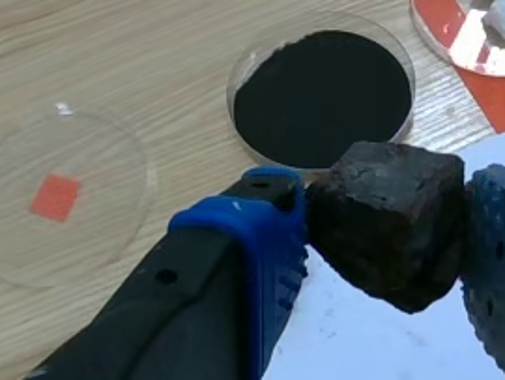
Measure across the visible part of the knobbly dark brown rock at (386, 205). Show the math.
Real size ≈ 3.2 cm
Opposite edges: (386, 145), (386, 300)
Apparent size = 300 − 145 = 155 px
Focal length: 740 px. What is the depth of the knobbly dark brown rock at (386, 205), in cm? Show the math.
Distance = focal length × real size ÷ apparent size = 740 × 3.2 ÷ 155 = 15.3 cm
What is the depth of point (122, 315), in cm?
9.7
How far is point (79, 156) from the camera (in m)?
0.35
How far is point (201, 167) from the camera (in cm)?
34.1
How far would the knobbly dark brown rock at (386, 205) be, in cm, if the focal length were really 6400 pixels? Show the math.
Distance = focal length × real size ÷ apparent size = 6400 × 3.2 ÷ 155 = 132.1 cm
